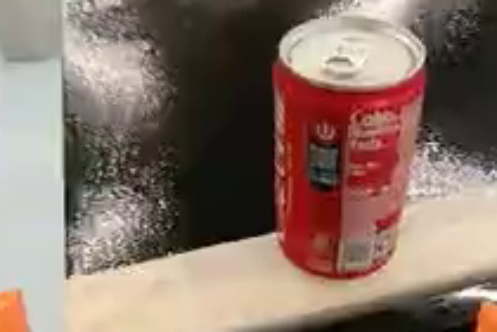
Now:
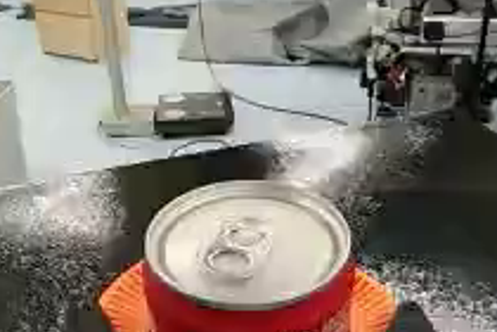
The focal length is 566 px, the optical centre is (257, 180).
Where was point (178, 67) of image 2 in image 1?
out of view
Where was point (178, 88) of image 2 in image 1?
out of view
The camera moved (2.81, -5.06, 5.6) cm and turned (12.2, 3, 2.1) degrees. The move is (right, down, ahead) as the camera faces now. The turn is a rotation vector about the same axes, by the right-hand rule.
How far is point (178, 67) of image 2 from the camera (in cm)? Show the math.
In image 1: out of view, so can't triangulate
Estimated depth: about 340.2 cm
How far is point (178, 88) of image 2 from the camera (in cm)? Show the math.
In image 1: out of view, so can't triangulate
Estimated depth: about 308.9 cm
